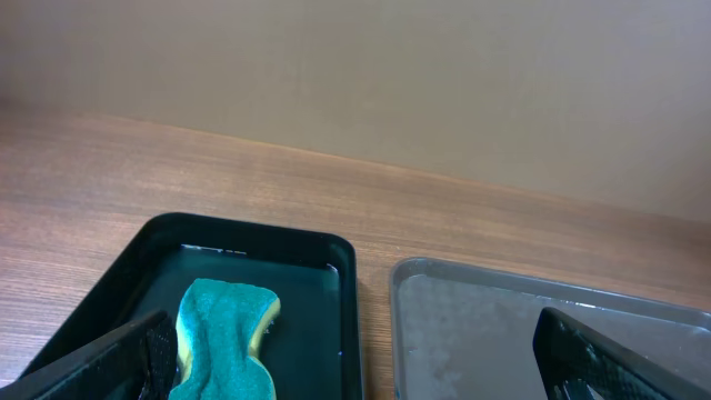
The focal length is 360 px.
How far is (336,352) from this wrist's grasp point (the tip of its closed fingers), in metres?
0.202

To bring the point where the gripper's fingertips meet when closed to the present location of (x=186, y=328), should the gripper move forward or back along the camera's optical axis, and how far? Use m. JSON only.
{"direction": "forward", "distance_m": 0.145}

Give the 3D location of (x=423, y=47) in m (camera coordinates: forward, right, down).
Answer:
(0.516, 0.098, -0.221)

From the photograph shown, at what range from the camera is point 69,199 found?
0.379m

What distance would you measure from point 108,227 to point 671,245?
0.787m

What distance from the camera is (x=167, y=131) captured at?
0.561 meters

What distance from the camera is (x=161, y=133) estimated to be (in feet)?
1.806

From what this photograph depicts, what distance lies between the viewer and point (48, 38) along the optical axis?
1.635 feet

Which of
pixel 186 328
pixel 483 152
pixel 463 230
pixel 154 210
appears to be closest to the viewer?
pixel 186 328

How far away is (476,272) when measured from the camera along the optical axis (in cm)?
38.4

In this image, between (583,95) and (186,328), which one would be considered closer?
(186,328)

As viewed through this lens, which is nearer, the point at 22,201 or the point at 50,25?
the point at 22,201

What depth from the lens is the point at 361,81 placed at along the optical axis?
0.541 m

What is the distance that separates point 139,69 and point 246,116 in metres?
0.162

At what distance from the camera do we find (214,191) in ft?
1.461

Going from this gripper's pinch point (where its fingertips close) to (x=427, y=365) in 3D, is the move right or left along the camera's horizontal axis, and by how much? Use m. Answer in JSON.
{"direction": "right", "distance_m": 0.058}

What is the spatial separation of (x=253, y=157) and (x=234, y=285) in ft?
1.002

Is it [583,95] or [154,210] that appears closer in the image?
[154,210]

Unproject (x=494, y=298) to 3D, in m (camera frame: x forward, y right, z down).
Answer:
(0.375, 0.145, 0.101)

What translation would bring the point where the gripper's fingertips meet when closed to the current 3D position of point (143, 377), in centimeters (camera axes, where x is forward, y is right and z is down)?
(-1.2, -4.8, 0.7)

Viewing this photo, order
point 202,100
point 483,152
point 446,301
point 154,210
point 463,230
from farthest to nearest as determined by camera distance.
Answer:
point 483,152 > point 202,100 > point 463,230 > point 154,210 > point 446,301

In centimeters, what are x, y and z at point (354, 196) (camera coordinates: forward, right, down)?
(50.3, -0.1, -0.7)

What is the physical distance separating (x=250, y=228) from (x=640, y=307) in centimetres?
43.1

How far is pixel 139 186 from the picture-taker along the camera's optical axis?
0.423 m

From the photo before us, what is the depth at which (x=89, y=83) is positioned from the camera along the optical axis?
53.4cm

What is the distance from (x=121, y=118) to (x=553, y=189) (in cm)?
74.1

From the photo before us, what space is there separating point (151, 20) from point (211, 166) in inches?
8.48
